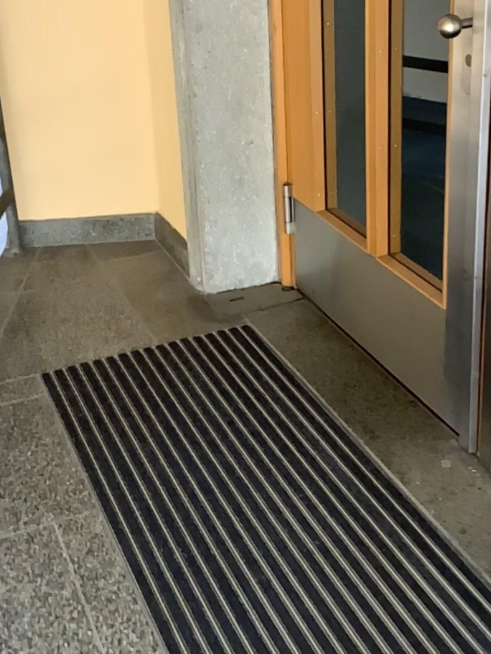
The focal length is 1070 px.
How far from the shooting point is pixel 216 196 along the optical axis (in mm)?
3239

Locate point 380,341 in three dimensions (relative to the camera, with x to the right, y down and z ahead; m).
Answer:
(0.36, 0.04, 2.90)

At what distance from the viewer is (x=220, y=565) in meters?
2.27

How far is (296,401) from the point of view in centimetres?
283

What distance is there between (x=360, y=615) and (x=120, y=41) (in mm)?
2162

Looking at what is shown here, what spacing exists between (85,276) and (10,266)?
289mm

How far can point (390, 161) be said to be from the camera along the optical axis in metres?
2.66

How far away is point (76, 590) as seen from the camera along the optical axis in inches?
87.0

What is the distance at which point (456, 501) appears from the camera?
2.41 m

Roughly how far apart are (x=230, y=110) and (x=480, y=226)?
108 cm

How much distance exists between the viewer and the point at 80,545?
7.67ft

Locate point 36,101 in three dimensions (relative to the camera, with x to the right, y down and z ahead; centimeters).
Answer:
(-73, -78, 364)

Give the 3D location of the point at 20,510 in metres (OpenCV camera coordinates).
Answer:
(-0.51, 0.42, 2.46)

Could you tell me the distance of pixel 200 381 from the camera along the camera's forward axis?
2.95 meters

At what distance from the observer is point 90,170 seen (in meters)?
3.77
